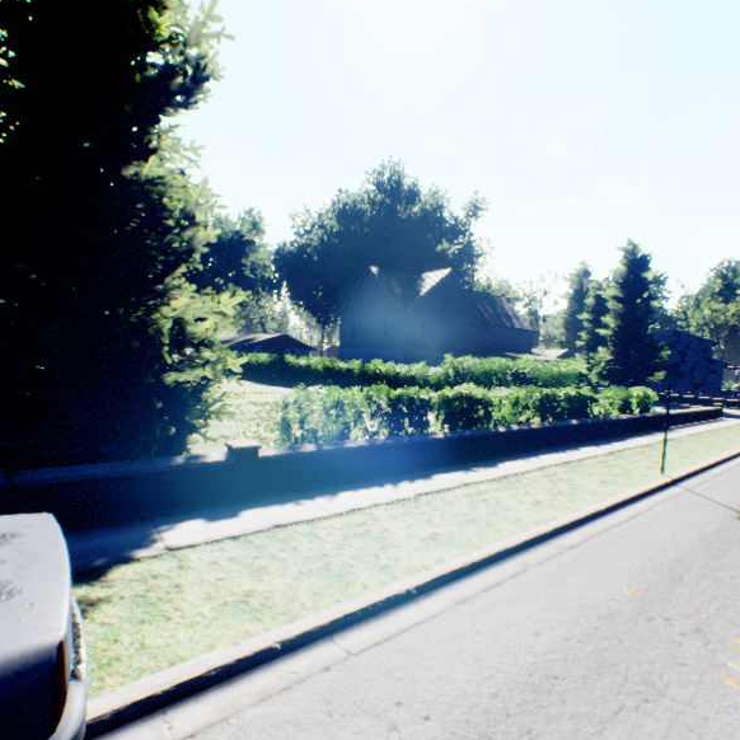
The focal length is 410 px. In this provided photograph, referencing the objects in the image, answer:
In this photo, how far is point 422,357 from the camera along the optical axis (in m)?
36.7

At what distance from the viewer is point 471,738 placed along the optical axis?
264 cm

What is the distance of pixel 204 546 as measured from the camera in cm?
496

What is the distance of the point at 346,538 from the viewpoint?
5.34m

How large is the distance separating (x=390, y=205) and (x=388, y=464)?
5233 cm

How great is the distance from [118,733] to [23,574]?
131 centimetres

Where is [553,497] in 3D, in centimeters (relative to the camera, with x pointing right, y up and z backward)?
(345, -239, -743)

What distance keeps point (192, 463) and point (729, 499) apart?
1052 cm

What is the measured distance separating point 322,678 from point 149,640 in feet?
4.73

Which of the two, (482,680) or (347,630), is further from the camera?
(347,630)

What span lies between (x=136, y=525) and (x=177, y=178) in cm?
587

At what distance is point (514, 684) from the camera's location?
122 inches

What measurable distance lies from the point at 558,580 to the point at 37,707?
4823 millimetres

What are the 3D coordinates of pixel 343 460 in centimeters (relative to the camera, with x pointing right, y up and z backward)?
(-49, -176, -784)

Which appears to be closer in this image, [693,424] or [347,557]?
[347,557]

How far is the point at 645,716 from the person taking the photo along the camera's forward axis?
9.32 ft

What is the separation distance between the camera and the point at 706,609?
4.20 m

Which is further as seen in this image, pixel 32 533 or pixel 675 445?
pixel 675 445

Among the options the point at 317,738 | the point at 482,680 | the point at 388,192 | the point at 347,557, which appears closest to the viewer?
the point at 317,738

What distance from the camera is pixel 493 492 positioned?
757 cm

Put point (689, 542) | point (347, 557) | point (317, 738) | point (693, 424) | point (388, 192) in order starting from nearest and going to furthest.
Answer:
point (317, 738), point (347, 557), point (689, 542), point (693, 424), point (388, 192)

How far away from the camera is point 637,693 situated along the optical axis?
120 inches

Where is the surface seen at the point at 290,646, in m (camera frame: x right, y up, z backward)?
(-0.66, -2.34, -3.41)
